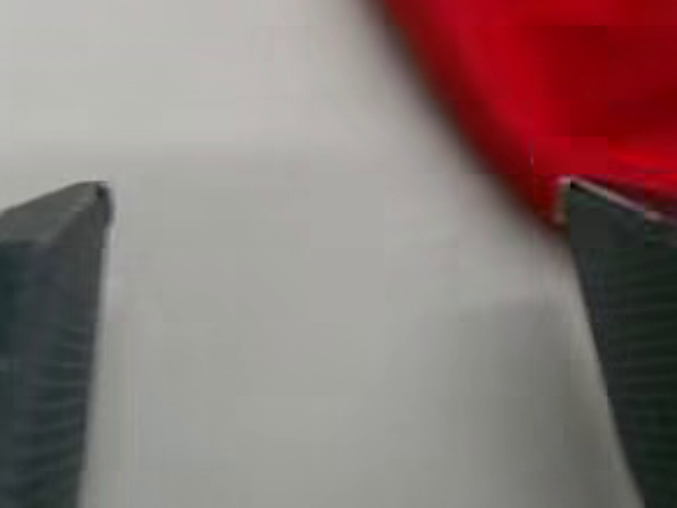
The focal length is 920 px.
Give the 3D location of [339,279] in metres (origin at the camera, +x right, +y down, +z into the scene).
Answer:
(0.000, 0.003, 0.114)

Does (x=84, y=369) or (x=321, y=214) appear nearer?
(x=84, y=369)

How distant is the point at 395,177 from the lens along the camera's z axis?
0.126 m

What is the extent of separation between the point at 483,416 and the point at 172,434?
0.034m

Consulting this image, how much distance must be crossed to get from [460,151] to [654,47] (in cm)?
2.7

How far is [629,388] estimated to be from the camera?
8.6 centimetres

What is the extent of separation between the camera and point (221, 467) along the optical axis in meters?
0.098

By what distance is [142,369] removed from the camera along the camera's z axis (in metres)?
0.104

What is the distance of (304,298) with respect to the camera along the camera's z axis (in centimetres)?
11.2

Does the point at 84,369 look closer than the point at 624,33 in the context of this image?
Yes

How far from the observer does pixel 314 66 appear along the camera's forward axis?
0.457 ft

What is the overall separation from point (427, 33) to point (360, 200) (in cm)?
2.4

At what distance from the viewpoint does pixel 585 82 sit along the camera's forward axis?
11.6 centimetres

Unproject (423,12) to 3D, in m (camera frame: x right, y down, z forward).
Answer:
(0.011, -0.032, 0.121)

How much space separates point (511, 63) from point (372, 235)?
0.028 meters

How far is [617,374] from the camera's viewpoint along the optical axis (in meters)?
0.088

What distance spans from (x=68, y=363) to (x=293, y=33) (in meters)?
0.082

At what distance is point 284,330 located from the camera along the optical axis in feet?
0.357

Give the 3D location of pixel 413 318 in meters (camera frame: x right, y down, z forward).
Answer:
(0.009, 0.007, 0.112)

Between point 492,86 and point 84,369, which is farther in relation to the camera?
point 492,86
